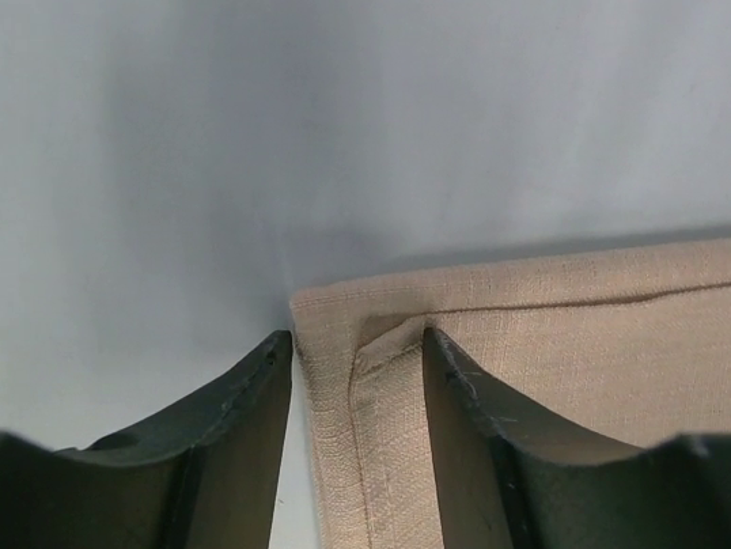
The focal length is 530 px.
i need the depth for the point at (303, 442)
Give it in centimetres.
Looks like 16.5 centimetres.

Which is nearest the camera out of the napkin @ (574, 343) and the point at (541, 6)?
Going with the point at (541, 6).

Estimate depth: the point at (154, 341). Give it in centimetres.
Roughly 14.4 centimetres.

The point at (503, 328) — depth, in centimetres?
Roughly 15.9 centimetres.

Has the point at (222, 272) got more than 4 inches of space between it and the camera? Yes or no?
yes

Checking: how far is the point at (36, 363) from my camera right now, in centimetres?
Maybe 13.9 centimetres.

